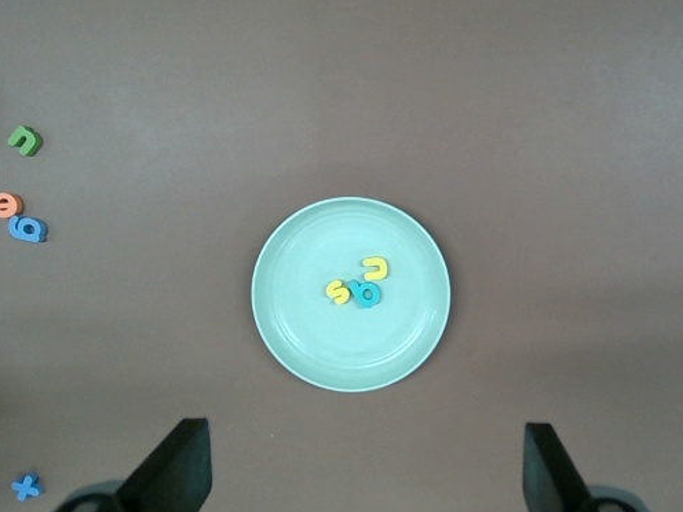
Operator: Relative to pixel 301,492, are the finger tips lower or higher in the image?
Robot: higher
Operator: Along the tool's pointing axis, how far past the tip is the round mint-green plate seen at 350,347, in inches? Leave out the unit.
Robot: 15.3
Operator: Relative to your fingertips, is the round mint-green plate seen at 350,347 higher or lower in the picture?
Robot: higher
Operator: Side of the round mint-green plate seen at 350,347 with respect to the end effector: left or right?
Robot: left
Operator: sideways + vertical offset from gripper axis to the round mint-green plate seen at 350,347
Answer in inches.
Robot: left by 1.8 and down by 3.9
